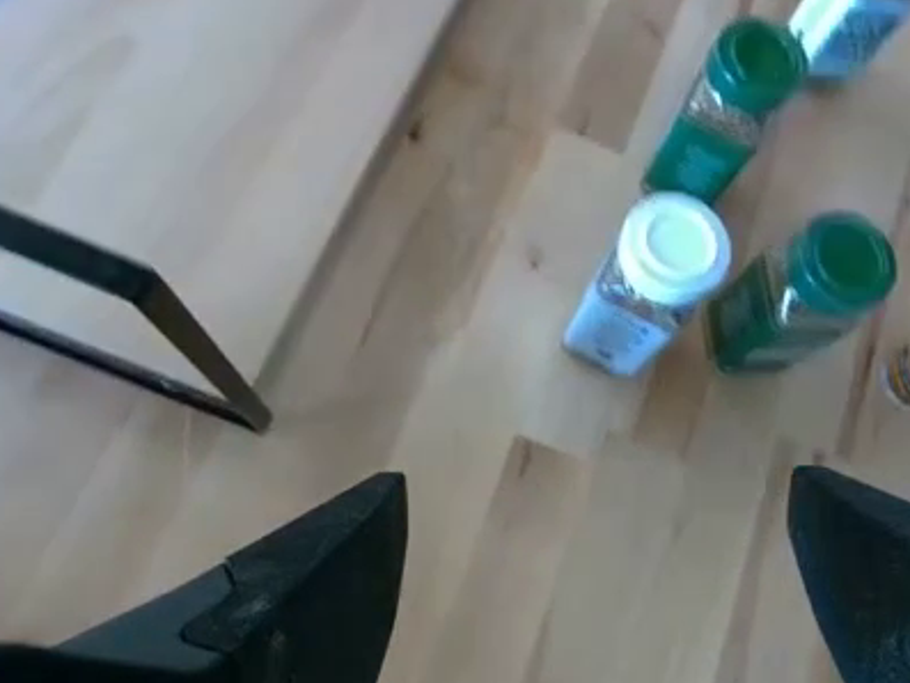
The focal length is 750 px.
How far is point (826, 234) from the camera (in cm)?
31.3
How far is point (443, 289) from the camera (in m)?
0.39
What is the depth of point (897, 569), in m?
0.08
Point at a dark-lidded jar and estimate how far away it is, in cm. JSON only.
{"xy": [810, 285], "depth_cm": 31.0}
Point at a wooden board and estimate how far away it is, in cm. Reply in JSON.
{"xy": [10, 493], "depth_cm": 33.2}
